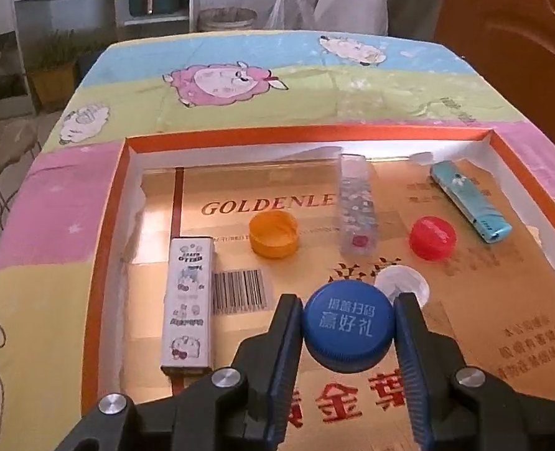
Question: what depth is the spot at pixel 148,425 at
Answer in a sentence.
Answer: The spot at pixel 148,425 is at a depth of 71 mm.

Question: what depth is the spot at pixel 497,5 at
Answer in a sentence.
Answer: The spot at pixel 497,5 is at a depth of 653 mm.

Question: what depth is the spot at pixel 481,226 at
Answer in a sentence.
Answer: The spot at pixel 481,226 is at a depth of 234 mm.

Question: what depth is the spot at pixel 160,408 at
Answer in a sentence.
Answer: The spot at pixel 160,408 is at a depth of 76 mm.

Question: what depth is the spot at pixel 52,61 at
Answer in a sentence.
Answer: The spot at pixel 52,61 is at a depth of 1461 mm.

Question: what depth is the spot at pixel 229,21 at
Answer in a sentence.
Answer: The spot at pixel 229,21 is at a depth of 1566 mm.

